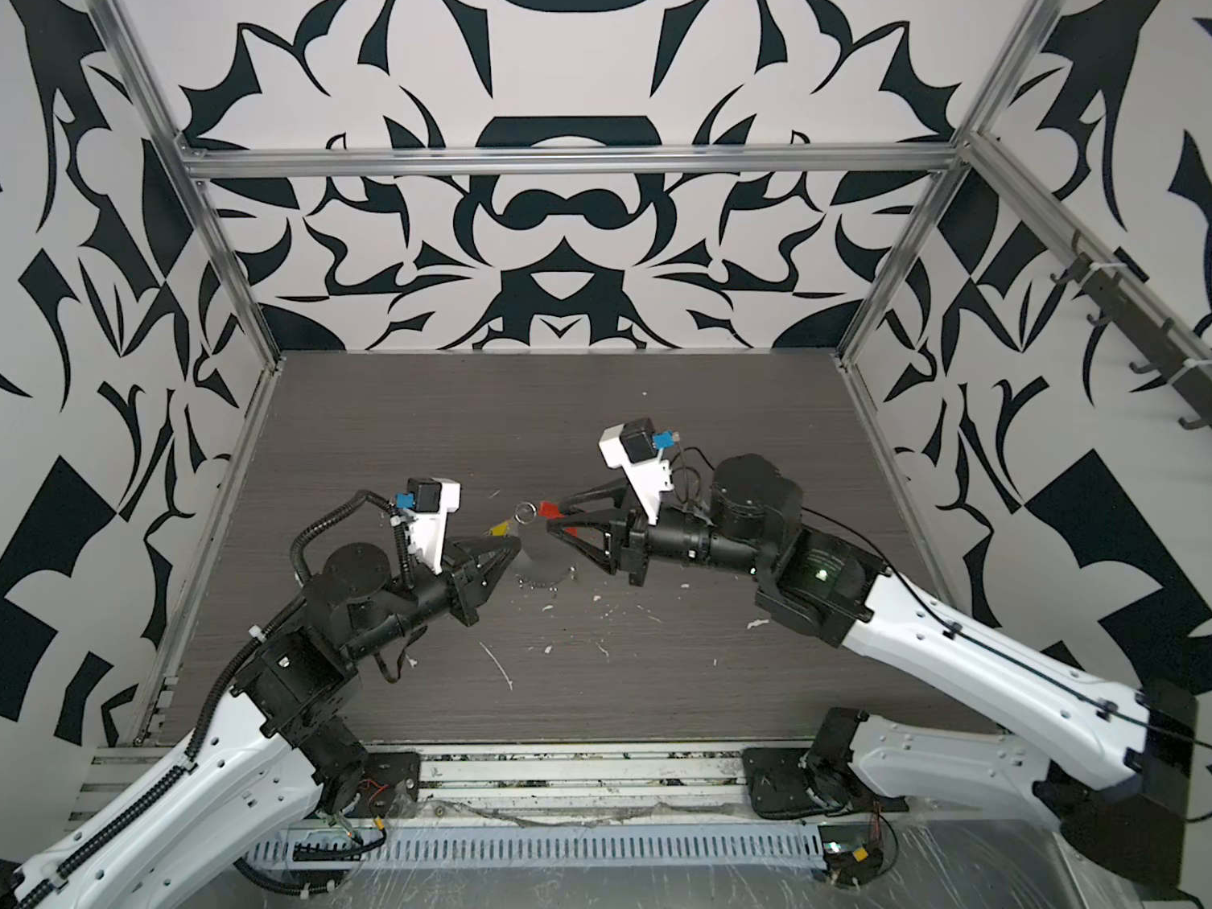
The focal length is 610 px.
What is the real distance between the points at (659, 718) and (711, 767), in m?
0.081
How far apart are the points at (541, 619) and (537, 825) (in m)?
0.252
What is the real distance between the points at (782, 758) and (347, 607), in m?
0.599
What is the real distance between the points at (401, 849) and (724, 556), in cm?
52.6
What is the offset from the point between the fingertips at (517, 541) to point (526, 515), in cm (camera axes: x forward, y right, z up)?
0.0, 1.1, 2.9
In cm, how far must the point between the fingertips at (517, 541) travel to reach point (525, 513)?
3.3
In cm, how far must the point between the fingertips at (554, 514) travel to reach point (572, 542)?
3.7
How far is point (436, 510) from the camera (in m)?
0.606
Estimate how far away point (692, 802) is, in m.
0.745
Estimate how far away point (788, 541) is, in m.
0.520
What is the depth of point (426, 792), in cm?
75.4
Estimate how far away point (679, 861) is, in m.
0.704
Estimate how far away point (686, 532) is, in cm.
55.5
